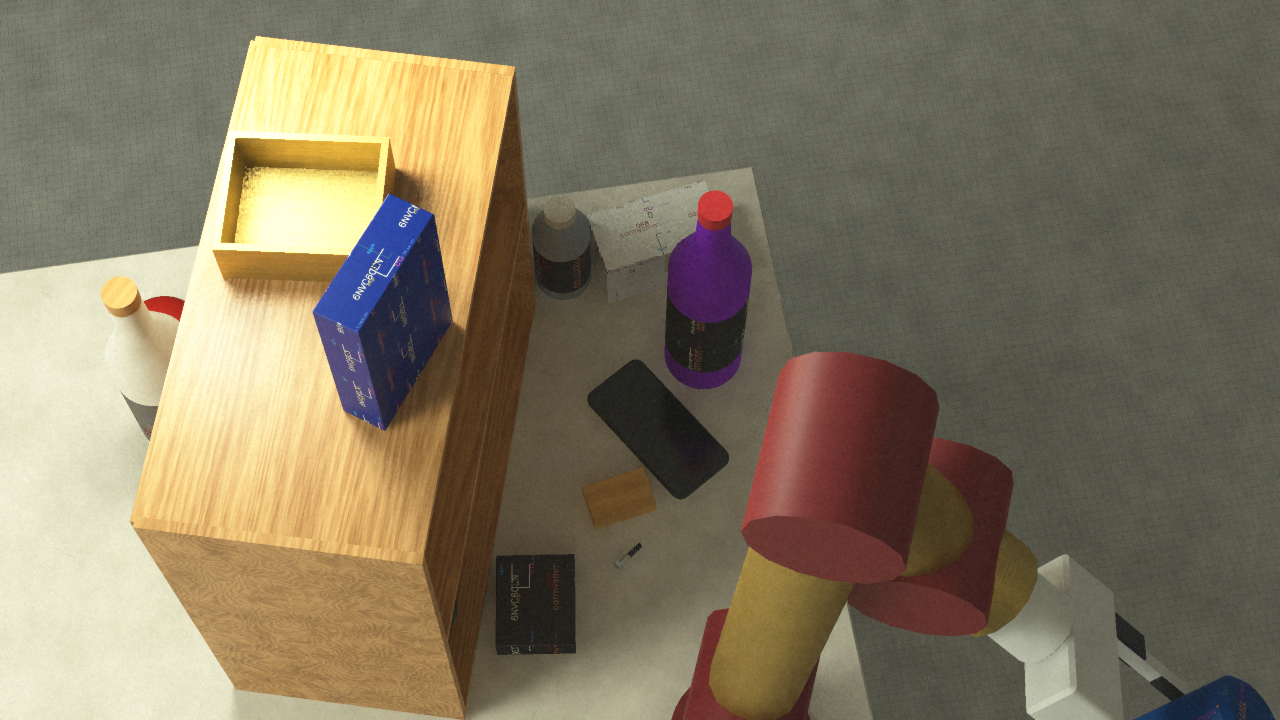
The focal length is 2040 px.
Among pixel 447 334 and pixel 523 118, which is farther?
pixel 523 118

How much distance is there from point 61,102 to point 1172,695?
2.102m

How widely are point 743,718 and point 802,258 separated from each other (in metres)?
1.437

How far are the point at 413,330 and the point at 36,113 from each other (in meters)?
1.815

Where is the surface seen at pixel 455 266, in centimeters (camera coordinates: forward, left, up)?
(156.5, 14.1, 7.2)

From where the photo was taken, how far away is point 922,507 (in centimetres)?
125.0

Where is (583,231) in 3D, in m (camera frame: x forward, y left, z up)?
(1.951, 0.054, 0.123)

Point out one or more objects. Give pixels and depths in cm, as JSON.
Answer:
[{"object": "block", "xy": [619, 498], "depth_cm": 192.6}, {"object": "tray", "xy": [297, 202], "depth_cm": 158.4}]

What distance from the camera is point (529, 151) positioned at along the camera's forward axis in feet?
10.033

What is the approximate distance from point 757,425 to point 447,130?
51.5 centimetres

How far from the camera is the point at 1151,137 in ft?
10.093

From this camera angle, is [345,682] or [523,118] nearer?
[345,682]

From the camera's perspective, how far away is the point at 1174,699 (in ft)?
5.087

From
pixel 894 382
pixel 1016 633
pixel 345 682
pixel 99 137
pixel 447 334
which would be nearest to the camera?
pixel 894 382

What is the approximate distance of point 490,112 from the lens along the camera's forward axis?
5.323 feet

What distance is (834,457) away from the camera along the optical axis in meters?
1.167

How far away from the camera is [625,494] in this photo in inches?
75.91

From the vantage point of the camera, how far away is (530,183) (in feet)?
9.958
